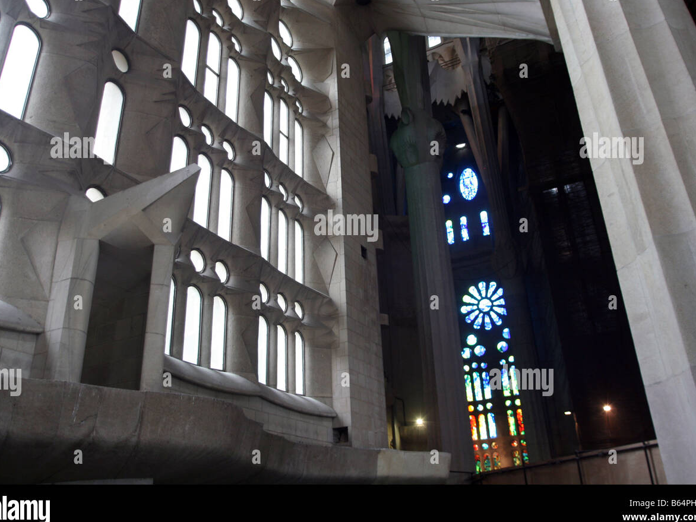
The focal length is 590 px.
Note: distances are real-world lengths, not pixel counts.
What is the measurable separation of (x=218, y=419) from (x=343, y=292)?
9.52m

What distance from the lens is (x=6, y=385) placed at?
206 inches

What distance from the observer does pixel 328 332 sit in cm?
1539

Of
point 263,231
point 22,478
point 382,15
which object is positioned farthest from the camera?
point 382,15

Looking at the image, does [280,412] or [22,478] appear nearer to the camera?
[22,478]

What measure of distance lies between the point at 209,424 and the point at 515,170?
3080 cm

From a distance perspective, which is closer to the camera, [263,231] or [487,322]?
[263,231]

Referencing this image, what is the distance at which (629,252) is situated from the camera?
5816mm

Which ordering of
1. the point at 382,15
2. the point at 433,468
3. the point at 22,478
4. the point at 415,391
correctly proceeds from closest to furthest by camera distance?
the point at 22,478 < the point at 433,468 < the point at 382,15 < the point at 415,391

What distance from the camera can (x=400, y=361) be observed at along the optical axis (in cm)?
2834

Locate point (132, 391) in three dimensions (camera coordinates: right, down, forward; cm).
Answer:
(-214, 129, 590)

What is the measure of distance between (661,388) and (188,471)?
4.97 meters

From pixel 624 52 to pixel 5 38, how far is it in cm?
882

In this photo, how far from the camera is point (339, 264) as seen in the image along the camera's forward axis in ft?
53.6

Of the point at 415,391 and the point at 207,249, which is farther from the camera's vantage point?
the point at 415,391

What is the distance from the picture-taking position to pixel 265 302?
14109 millimetres

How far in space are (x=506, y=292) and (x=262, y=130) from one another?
18.4 meters

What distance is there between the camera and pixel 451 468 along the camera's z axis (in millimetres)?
16897

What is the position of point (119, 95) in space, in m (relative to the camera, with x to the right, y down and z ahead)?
(-4.37, -3.17, 11.27)

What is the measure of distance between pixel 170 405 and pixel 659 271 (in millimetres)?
4904

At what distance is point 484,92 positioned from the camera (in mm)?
30041

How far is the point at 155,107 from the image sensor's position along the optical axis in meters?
11.3

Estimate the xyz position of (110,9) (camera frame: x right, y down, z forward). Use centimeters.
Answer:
(-419, -445, 1039)
